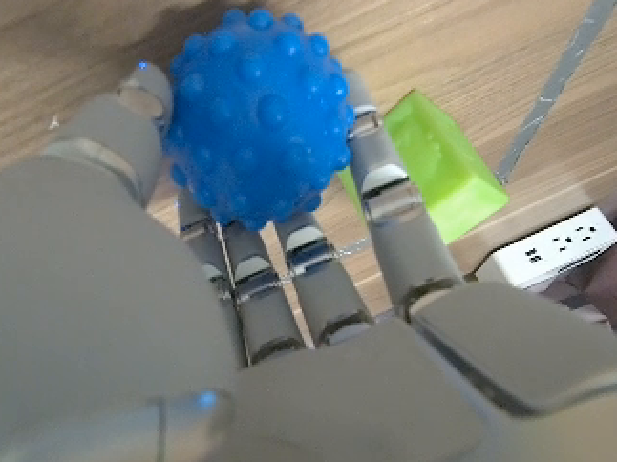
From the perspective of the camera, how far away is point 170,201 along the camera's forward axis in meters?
0.20

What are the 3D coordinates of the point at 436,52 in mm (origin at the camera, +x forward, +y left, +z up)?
(200, -54, 71)

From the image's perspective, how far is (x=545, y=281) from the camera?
0.60 m

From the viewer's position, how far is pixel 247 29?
0.384 feet

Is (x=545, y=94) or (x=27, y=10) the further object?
(x=545, y=94)

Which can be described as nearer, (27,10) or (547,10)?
(27,10)

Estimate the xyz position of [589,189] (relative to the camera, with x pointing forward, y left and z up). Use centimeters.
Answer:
(50.0, -29.1, 3.8)

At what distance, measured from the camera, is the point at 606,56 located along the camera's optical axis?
0.27 m

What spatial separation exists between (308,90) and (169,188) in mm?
100

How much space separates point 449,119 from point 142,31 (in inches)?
6.54

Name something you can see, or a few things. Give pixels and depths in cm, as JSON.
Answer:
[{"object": "green cube", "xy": [449, 168], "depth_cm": 19.9}, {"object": "blue ball", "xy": [260, 119], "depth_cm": 11.2}]

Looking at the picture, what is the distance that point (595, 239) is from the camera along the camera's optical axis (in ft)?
1.80

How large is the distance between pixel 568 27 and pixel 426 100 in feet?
0.24

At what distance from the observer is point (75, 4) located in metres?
0.11

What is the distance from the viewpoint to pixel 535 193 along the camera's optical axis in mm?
430

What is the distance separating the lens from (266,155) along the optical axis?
11.6cm

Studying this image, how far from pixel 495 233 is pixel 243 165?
16.98 inches

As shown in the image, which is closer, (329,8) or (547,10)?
(329,8)
